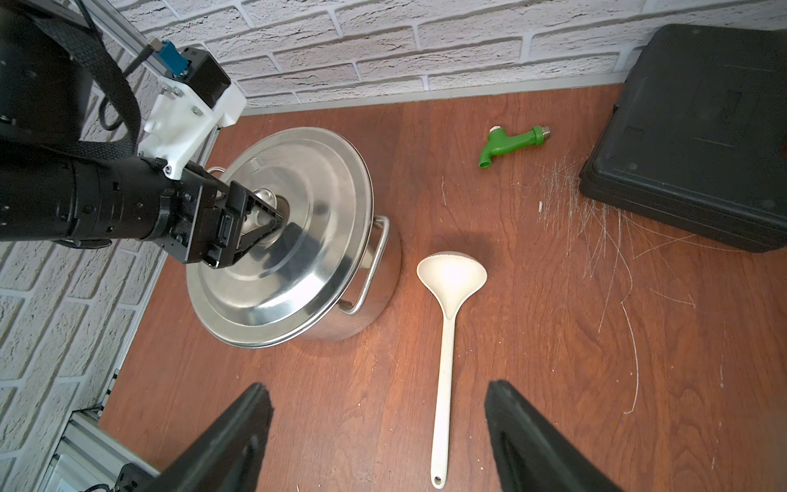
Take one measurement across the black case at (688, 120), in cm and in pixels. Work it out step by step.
Real span: about 24.7 cm
Edges: (682, 228), (695, 26)
Apparent span = sqrt((695 - 682)^2 + (228 - 26)^2) = 202 px
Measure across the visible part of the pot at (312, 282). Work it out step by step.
Real span: about 25.6 cm
Edges: (281, 131), (300, 335)
Apparent span = sqrt((300 - 281)^2 + (335 - 131)^2) = 205 px
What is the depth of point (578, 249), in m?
0.37
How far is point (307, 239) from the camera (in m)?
0.30
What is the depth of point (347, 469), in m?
0.38
